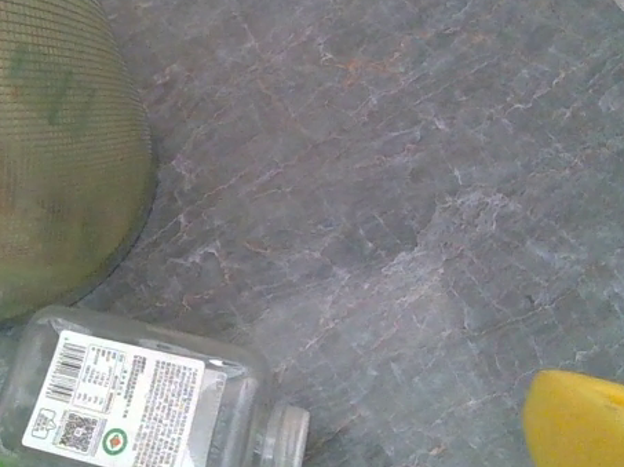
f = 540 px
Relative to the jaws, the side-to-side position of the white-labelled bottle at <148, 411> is 5.6 cm left.
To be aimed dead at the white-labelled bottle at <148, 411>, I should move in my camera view down.
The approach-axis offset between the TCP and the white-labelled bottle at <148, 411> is 12.9 cm.
